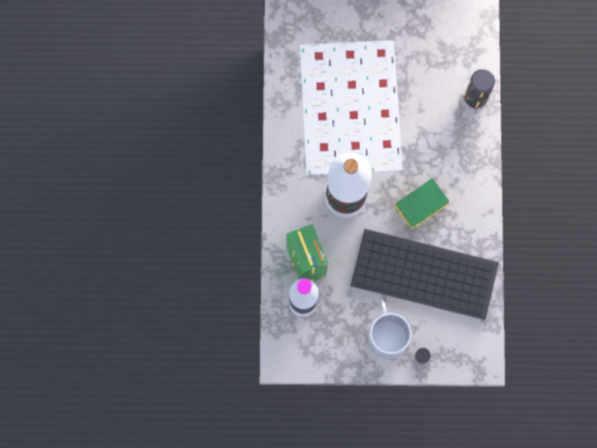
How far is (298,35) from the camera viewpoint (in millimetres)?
3625

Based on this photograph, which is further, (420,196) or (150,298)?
(150,298)

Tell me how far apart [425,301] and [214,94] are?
1.186 m

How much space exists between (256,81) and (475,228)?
43.48 inches

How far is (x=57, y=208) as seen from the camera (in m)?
4.370

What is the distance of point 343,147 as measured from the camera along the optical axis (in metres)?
3.576

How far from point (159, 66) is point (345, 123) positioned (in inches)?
39.88

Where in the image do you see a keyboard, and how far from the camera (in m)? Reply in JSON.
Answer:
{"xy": [424, 273], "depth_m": 3.508}

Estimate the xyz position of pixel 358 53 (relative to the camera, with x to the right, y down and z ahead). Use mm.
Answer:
(134, -380, 3618)

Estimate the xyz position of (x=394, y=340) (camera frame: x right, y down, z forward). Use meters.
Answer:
(0.206, 0.250, 3.489)

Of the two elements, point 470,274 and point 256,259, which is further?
point 256,259

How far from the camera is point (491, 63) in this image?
11.863ft

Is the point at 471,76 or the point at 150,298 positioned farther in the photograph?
the point at 150,298

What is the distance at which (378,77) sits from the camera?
3607 mm

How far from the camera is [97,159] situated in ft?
14.426

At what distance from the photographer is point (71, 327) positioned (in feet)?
14.132

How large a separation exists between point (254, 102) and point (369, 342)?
1.176 metres

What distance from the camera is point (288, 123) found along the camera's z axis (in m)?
3.585
